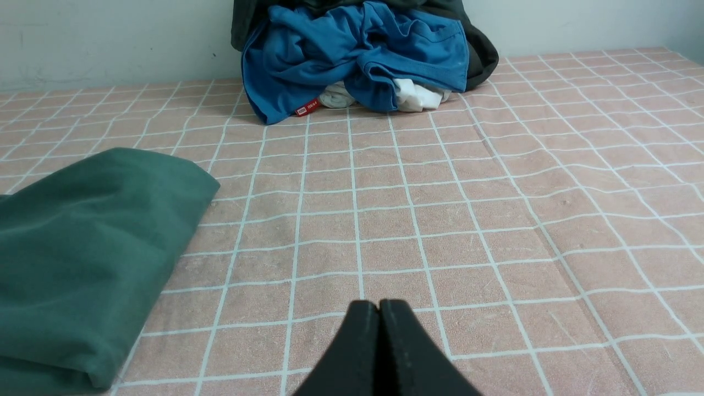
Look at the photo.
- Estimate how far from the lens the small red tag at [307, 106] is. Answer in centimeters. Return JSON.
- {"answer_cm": 61.1}
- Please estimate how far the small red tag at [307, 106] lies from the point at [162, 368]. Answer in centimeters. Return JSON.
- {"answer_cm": 38.3}
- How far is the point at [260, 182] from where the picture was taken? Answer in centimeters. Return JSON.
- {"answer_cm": 48.0}
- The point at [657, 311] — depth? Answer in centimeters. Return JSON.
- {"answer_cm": 31.6}
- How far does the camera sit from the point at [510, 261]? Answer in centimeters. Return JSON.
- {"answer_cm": 36.2}
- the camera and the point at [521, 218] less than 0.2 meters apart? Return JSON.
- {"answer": false}
